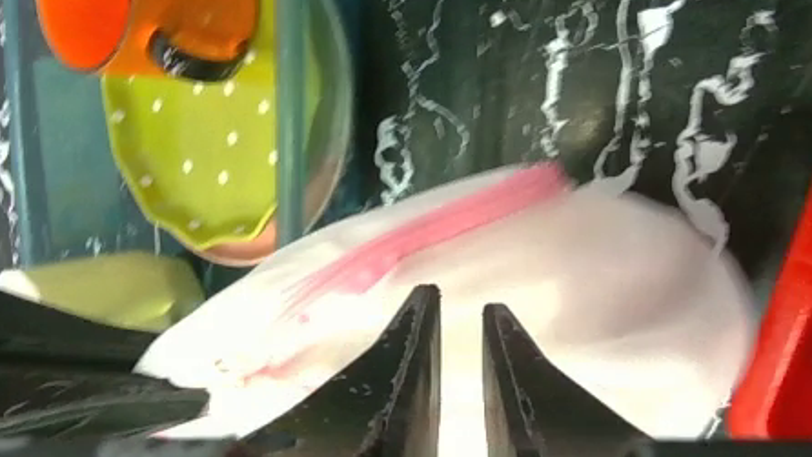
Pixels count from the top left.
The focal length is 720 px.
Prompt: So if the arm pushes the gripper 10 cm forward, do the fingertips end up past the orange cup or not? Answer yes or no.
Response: no

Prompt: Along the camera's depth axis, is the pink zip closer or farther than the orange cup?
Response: closer

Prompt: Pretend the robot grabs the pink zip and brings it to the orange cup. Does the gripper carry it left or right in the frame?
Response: left

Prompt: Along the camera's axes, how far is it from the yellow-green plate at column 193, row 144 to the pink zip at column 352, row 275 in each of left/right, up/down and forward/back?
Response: 14.5 cm to the right / 6.3 cm down / 27.5 cm back

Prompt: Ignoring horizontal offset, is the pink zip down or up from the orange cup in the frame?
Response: down

